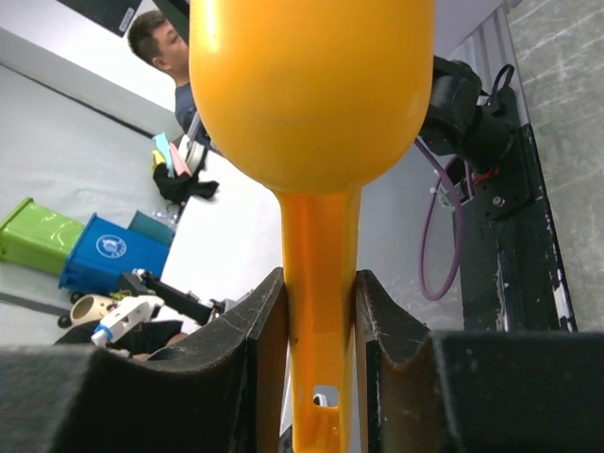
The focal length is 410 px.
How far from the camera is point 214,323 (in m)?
0.093

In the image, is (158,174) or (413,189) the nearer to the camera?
(413,189)

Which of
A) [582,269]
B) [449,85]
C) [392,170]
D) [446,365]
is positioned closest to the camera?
[446,365]

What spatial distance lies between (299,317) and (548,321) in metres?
0.323

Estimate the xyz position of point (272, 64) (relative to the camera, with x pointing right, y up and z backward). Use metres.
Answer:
(-0.006, 0.035, -0.088)

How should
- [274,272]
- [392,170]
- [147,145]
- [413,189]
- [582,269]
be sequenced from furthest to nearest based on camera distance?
[147,145] > [392,170] > [413,189] > [582,269] > [274,272]

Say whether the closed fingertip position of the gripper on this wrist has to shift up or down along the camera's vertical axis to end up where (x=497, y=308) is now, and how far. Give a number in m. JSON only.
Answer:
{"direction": "down", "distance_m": 0.066}

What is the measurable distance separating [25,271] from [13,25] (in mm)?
1598

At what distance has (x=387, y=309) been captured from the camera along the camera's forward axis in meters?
0.099

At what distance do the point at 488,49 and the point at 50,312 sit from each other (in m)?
2.584

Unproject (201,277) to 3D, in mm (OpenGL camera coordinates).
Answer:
(-592, -306, -2511)

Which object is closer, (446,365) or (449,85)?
(446,365)

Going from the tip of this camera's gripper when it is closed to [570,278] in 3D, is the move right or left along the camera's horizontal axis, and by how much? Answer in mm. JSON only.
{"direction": "right", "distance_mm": 237}

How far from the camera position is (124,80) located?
9.845 feet

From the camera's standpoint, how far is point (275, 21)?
0.280 ft

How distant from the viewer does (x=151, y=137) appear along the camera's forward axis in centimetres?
324.1

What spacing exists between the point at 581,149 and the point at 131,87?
3.151 m

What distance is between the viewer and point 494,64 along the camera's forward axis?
581 mm

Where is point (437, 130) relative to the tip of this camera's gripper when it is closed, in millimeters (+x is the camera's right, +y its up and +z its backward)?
(139, 122, -284)

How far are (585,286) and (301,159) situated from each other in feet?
1.146

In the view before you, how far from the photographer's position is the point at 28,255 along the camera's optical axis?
241.5cm

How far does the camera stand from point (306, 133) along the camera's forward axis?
95mm

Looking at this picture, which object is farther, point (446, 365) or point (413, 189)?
point (413, 189)

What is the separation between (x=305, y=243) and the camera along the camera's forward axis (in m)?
0.120

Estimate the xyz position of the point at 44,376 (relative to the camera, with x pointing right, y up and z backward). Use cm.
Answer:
(-2.0, -1.2, -3.5)

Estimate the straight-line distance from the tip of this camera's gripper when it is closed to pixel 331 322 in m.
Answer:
0.025

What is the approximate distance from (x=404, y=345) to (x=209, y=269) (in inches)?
101.27
